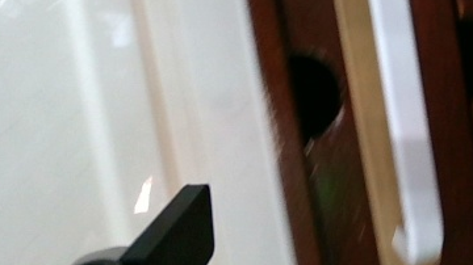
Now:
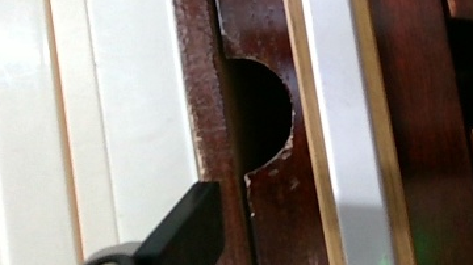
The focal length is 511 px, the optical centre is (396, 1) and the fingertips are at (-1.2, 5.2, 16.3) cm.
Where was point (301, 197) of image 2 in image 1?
[350, 158]
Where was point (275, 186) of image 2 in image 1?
[332, 150]
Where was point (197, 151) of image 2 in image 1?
[271, 126]
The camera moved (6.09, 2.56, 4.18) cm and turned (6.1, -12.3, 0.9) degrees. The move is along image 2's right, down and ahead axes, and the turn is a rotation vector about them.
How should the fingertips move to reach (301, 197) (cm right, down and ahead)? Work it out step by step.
Match in image 1: (350, 158)
Lens distortion: small
Corrected for the turn = (350, 158) rotated by (-6.1, 12.3, -0.9) degrees = (464, 221)
Shift in x = 464 − 301 = 163 px
Pixels from centre = 464 − 396 = 68 px
Depth = (focal length × move right − pixels from centre × move ahead) / shift = (511 × 6.09 − 68 × 4.18) / 163 = (3111.99 − 284.24) / 163 = 2827.75 / 163 = 17.3 cm
Right of the camera = (x − centre x) × depth / focal length = (301 − 396) × 17.3 / 511 = -3.2 cm
Down from the camera = (y − centre y) × depth / focal length = (197 − 1) × 17.3 / 511 = 6.6 cm
Offset = (right, down, depth) − fingertips = (-3.2, 6.6, 17.3) − (-1.2, 5.2, 16.3) = (-2.0, 1.4, 1.0) cm
Between the fingers? maybe
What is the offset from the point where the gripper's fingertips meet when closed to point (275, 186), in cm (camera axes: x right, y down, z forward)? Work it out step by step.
Match in image 1: (332, 150)
Lens distortion: small
Corrected for the turn = (332, 150) rotated by (-6.1, 12.3, -0.9) degrees = (445, 211)
Shift in x = 445 − 275 = 170 px
Pixels from centre = 445 − 396 = 49 px
Depth = (focal length × move right − pixels from centre × move ahead) / shift = (511 × 6.09 − 49 × 4.18) / 170 = (3111.99 − 204.82) / 170 = 2907.17 / 170 = 17.1 cm
Right of the camera = (x − centre x) × depth / focal length = (275 − 396) × 17.1 / 511 = -4.0 cm
Down from the camera = (y − centre y) × depth / focal length = (186 − 1) × 17.1 / 511 = 6.2 cm
Offset = (right, down, depth) − fingertips = (-4.0, 6.2, 17.1) − (-1.2, 5.2, 16.3) = (-2.8, 1.0, 0.8) cm
Between the fingers? maybe
